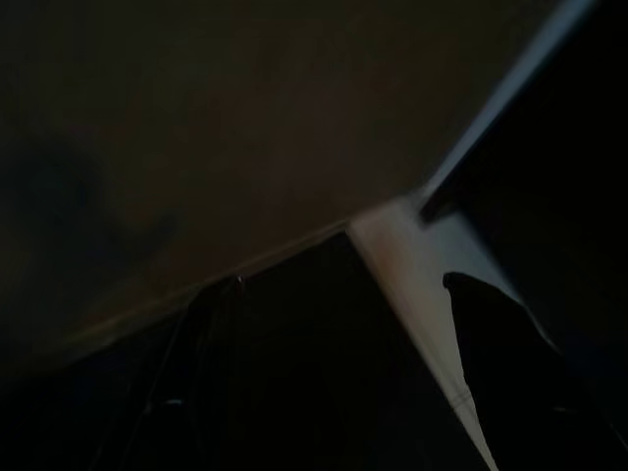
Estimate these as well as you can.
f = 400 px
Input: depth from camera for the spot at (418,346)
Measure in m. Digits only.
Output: 0.84
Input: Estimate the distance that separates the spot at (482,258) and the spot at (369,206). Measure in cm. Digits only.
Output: 30
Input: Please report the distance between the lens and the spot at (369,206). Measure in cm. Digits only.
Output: 92
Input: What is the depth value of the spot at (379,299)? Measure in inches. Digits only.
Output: 34
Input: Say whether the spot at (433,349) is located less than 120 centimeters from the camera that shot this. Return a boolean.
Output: True
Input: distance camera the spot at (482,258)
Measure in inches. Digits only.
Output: 37
